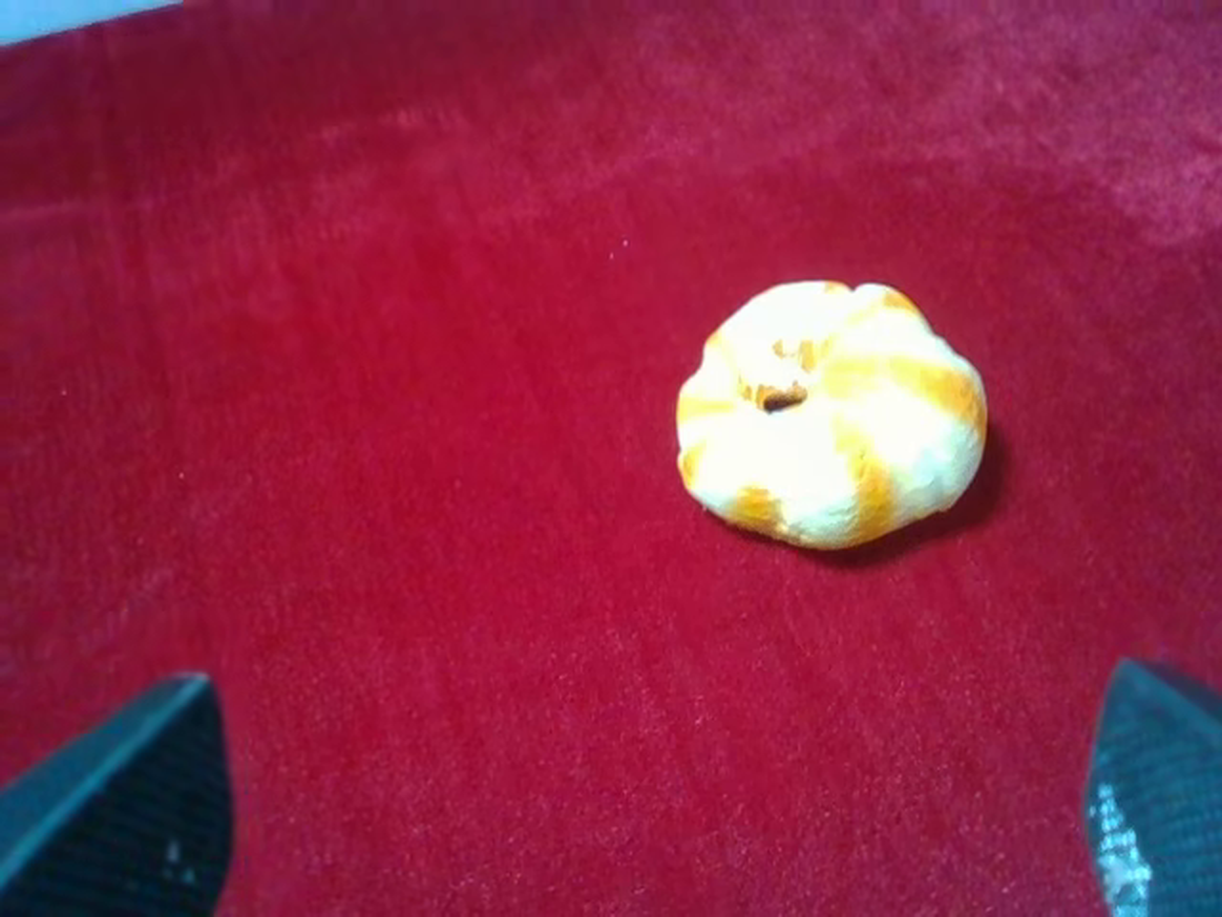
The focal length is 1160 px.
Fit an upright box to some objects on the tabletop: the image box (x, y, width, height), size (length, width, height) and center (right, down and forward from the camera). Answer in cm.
white and orange pumpkin: [676, 281, 311, 267], [10.5, 9.6, 4.9], [6.9, -1.6, 41.2] cm

